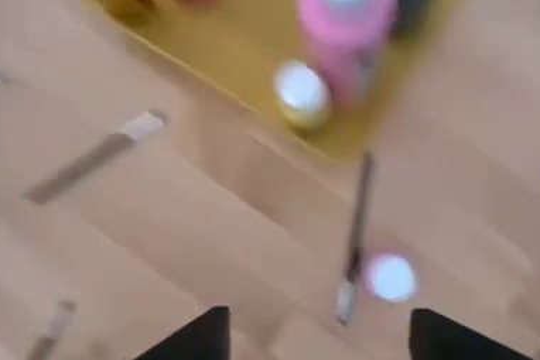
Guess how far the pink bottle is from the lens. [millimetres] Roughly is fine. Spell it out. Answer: Two hundred twenty-eight millimetres
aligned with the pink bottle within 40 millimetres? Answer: No
